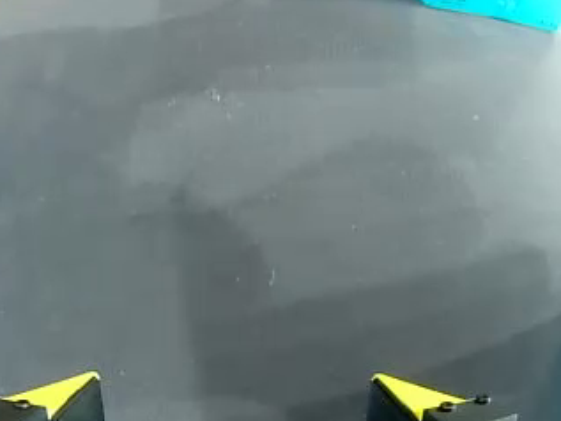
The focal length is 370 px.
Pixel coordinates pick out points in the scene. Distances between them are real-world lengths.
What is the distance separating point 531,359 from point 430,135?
0.732ft

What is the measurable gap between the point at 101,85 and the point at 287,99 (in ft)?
0.610

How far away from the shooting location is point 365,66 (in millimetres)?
363

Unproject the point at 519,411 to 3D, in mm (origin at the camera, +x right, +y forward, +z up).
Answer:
(205, 228, -156)

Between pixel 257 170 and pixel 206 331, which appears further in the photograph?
pixel 257 170

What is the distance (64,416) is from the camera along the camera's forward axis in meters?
0.067

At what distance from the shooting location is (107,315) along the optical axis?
23.8cm

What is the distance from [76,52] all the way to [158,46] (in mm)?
101

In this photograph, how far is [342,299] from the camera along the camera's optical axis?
0.258 meters

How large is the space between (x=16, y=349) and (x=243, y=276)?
0.188 metres

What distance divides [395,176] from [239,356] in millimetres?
192

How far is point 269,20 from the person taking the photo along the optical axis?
386mm

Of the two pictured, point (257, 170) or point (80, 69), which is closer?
point (257, 170)

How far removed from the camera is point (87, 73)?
1.109 ft

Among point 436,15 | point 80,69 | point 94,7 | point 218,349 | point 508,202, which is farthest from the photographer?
point 436,15

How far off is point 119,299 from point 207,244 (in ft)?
0.253

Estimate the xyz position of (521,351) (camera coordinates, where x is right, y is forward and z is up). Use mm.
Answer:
(208, 250, -110)

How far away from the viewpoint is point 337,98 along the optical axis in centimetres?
33.9

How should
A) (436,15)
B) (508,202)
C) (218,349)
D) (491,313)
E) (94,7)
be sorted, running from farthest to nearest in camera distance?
(436,15) > (94,7) > (508,202) > (491,313) > (218,349)

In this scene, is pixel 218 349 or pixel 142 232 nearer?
pixel 218 349

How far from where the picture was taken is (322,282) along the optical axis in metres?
0.263

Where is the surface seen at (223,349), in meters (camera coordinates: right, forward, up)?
(-0.037, 0.237, -0.094)

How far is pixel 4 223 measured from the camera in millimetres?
261
